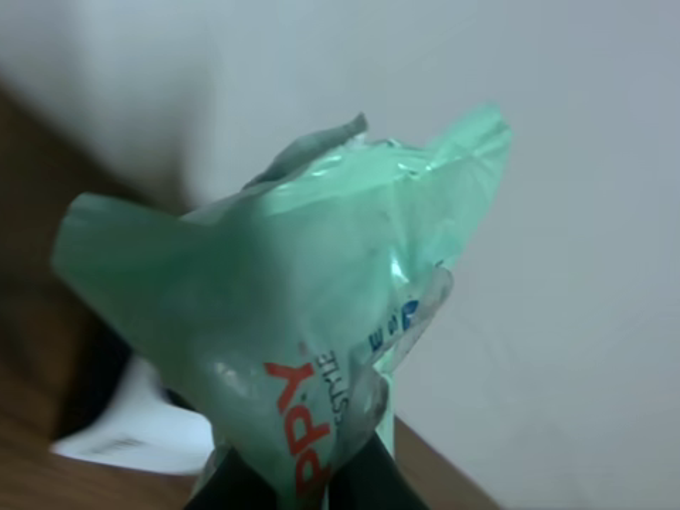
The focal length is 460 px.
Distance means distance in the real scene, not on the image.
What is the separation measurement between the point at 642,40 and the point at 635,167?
2.55 inches

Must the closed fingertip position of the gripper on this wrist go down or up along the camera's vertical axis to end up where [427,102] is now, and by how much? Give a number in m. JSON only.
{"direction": "up", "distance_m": 0.102}

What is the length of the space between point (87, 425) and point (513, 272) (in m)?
0.258

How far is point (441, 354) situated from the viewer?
15.49 inches

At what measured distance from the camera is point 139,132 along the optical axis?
0.238m

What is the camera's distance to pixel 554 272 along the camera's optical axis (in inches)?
11.49

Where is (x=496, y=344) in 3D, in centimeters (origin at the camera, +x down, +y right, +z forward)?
(7.0, 12.0, 36.9)

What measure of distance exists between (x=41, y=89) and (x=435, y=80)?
19.9cm

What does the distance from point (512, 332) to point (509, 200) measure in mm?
138

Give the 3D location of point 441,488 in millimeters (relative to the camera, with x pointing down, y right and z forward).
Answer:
(302, 129, 605)

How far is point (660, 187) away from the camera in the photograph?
23.5cm

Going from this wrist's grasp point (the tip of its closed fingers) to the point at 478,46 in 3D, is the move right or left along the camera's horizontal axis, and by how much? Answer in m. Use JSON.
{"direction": "right", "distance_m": 0.064}

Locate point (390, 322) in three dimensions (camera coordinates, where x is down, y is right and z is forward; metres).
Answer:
(0.013, 0.010, 0.091)

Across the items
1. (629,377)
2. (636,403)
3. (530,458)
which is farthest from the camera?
(530,458)

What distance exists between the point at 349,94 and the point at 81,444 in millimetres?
205

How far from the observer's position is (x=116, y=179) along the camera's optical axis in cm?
27.8

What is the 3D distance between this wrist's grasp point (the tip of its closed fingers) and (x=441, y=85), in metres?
0.160

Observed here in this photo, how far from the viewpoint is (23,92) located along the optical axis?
0.232 meters

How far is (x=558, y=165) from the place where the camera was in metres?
0.229

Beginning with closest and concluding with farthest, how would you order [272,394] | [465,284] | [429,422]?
[272,394]
[465,284]
[429,422]

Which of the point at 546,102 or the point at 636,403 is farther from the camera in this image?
the point at 636,403

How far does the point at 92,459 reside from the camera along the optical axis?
22.1 cm

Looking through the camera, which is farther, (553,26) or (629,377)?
(629,377)

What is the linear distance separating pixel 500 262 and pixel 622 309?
0.095 meters

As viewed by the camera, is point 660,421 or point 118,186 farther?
point 660,421

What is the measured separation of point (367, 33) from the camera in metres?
0.187

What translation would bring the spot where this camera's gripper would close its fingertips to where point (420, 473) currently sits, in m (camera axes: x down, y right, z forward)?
(0.227, 0.103, 0.461)
